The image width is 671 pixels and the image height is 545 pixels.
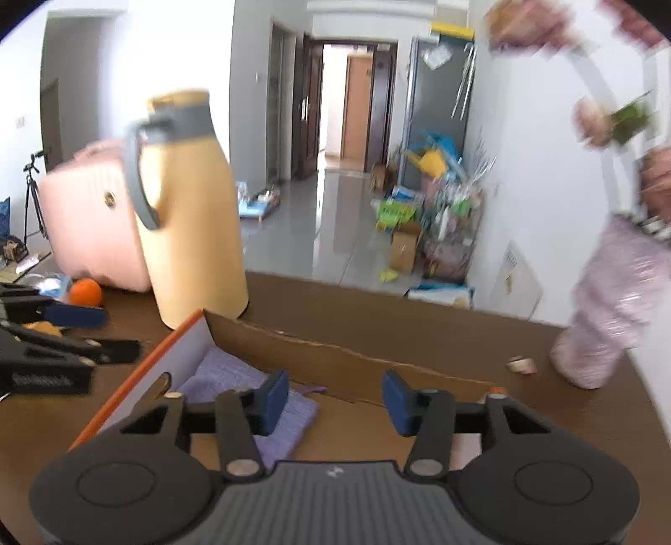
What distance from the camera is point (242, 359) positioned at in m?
0.356

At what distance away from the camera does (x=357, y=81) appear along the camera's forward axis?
3.790 metres

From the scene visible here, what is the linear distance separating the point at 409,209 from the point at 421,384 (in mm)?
2409

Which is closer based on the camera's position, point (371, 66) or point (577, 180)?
point (577, 180)

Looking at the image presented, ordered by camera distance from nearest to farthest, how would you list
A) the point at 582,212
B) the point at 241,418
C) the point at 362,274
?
1. the point at 241,418
2. the point at 582,212
3. the point at 362,274

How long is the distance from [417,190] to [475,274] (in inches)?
51.29

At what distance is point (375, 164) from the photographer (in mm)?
4198

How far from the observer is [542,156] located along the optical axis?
0.944 metres

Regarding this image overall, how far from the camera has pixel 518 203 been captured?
1.188 metres

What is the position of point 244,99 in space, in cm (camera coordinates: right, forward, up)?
(-84.3, 233.6, 185.0)

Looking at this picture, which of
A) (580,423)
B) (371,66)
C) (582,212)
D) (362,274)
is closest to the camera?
(580,423)

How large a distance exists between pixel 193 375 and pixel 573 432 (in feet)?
1.553

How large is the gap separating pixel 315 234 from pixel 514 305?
182.1 cm

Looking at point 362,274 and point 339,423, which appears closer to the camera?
point 339,423

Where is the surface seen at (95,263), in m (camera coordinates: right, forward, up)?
(-0.427, 0.430, 0.067)

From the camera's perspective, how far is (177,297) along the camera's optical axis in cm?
36.7

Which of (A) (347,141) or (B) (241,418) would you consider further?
(A) (347,141)

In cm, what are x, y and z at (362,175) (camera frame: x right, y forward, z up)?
(38.1, 429.4, 182.6)

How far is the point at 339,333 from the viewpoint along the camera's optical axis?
0.427 m

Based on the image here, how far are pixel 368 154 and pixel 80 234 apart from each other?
14.409 ft

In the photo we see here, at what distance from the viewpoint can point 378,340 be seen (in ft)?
1.381

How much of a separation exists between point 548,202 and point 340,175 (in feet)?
12.126

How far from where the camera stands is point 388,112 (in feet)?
12.352
